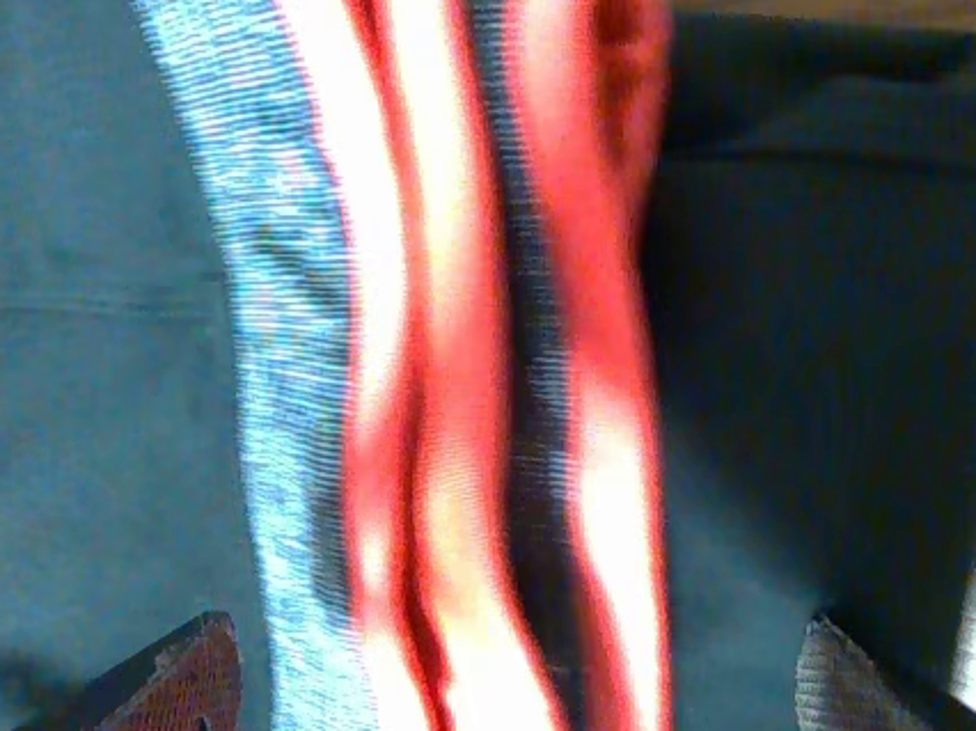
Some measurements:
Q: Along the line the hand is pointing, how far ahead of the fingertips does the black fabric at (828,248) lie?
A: 21 millimetres.
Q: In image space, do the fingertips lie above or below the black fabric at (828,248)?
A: Below.
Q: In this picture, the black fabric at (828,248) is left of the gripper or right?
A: Right.
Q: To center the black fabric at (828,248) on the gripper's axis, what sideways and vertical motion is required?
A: Right 39 millimetres, up 50 millimetres.
